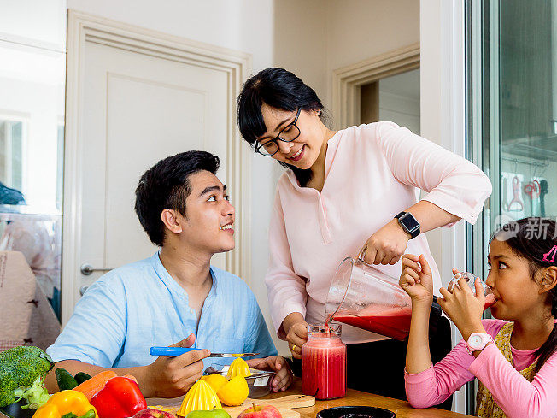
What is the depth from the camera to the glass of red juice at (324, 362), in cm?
142.1
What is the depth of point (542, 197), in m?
2.439
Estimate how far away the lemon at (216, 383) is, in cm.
133.3
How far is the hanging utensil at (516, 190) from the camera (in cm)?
253.9
